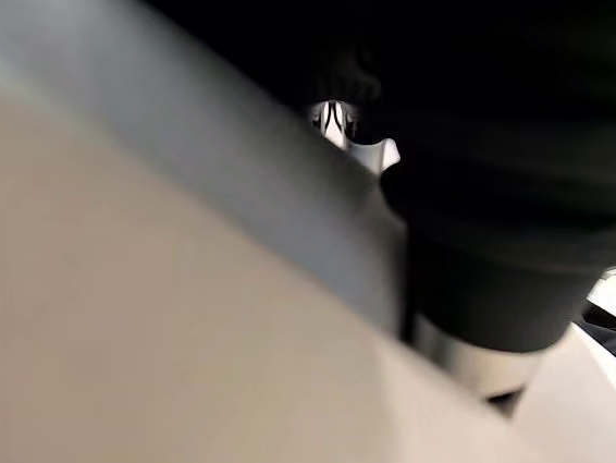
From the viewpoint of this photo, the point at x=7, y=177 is 6.5 cm away.
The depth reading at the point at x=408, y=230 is 8.2 cm.
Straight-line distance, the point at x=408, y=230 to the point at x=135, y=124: 7.2 cm.
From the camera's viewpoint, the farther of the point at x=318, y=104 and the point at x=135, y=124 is the point at x=318, y=104.
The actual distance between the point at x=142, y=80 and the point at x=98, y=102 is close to 1.2 cm.
